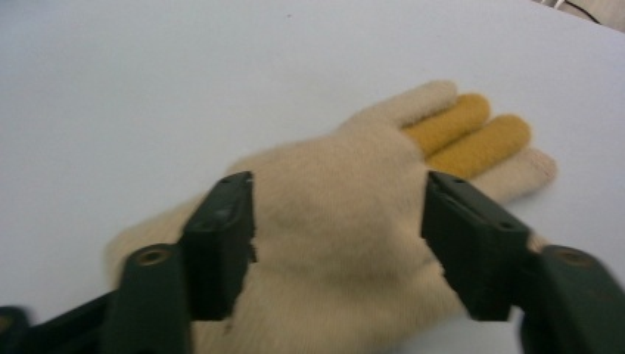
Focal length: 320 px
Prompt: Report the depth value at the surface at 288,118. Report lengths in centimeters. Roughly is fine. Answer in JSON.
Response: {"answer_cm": 18}

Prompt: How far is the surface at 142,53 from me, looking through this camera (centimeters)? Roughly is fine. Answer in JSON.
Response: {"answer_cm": 21}

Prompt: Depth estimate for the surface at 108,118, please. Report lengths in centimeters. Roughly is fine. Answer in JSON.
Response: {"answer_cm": 18}

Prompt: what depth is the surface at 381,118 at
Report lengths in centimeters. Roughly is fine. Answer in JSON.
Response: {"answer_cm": 14}

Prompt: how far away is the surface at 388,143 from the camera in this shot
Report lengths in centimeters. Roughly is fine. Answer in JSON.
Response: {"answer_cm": 12}

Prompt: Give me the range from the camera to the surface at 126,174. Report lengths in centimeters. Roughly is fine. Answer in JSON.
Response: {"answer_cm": 16}

